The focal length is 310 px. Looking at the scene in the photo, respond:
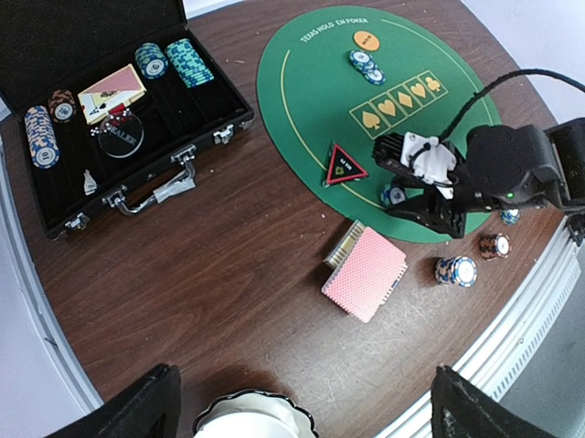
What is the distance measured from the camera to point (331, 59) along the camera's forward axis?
453mm

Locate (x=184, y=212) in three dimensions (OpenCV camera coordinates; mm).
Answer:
(-141, -19, 356)

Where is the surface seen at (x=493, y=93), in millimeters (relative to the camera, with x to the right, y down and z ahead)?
(420, -294, 537)

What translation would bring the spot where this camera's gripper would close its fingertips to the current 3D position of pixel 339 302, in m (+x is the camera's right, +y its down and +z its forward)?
(0.043, 0.030, 0.243)

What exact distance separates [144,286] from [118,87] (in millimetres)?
271

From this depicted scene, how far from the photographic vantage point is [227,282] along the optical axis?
1.146 feet

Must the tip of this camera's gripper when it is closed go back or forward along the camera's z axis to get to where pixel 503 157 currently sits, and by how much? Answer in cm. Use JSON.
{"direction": "forward", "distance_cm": 10.8}

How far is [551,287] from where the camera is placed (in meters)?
0.455

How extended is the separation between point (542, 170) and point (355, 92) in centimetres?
33.0

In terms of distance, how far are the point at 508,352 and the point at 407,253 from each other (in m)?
0.265

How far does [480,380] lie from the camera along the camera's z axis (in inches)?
15.10

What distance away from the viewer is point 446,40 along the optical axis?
1.794ft

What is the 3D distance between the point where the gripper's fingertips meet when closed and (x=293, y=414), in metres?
0.241

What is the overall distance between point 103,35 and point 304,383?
1.771 feet

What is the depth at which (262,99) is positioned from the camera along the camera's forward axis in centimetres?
41.0

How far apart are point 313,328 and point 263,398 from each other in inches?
4.17

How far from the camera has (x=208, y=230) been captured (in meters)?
0.358

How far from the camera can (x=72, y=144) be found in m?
0.327

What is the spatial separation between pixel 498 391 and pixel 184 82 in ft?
2.205

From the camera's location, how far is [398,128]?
1.469 ft

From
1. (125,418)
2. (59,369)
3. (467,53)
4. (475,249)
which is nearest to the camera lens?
(125,418)

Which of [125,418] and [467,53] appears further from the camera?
[467,53]

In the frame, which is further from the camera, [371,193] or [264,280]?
[371,193]

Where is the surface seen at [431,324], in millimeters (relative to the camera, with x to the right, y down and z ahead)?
(184, 135, 389)

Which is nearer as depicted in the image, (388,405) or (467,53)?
(388,405)

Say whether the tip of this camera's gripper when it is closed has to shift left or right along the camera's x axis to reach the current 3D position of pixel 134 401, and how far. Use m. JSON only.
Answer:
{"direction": "left", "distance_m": 0.046}

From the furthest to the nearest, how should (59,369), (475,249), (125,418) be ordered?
(475,249) > (59,369) > (125,418)
